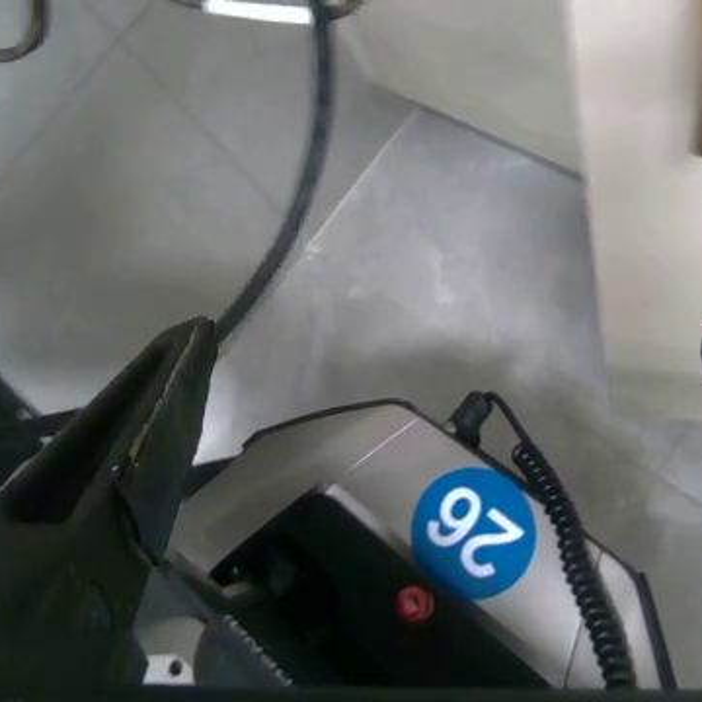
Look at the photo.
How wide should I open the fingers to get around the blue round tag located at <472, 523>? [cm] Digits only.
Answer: 11.5
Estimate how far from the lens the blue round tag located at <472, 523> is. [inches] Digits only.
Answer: 23.8
